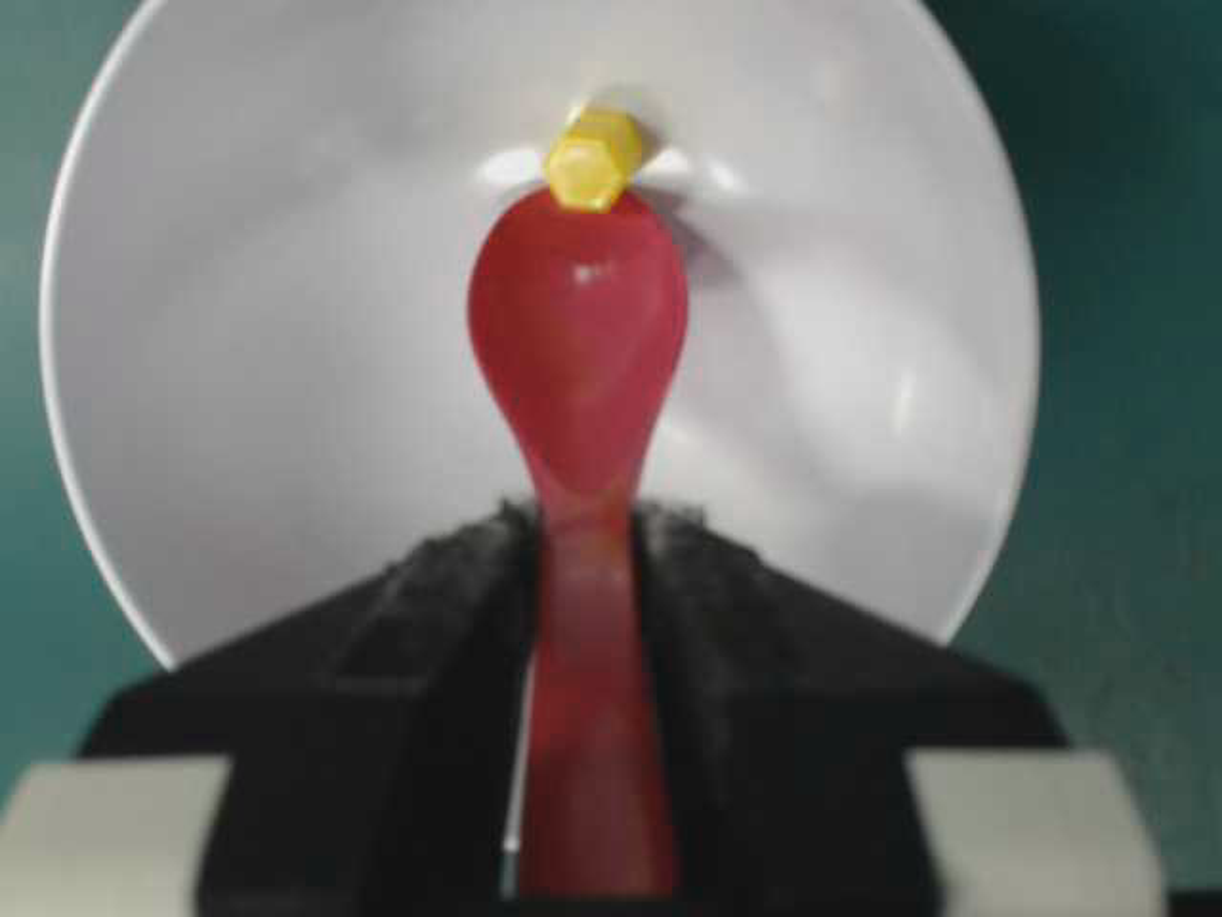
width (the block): 1.3cm
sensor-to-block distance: 19.6cm
